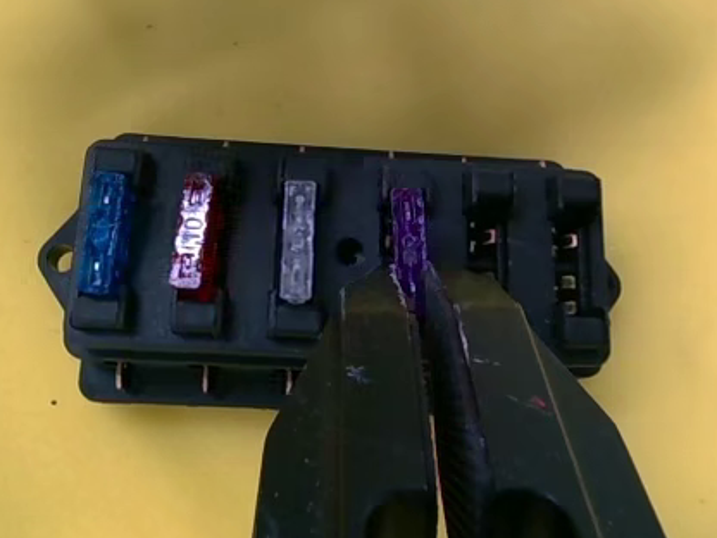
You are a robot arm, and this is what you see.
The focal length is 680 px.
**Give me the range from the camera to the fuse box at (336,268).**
11.4 centimeters or so.

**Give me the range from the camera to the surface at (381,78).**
15.0 centimeters or so.

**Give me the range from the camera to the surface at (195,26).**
14.8 centimeters or so.

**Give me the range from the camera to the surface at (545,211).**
12.1 centimeters or so.

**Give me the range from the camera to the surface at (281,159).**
11.8 centimeters or so.

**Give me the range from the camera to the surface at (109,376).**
12.0 centimeters or so.

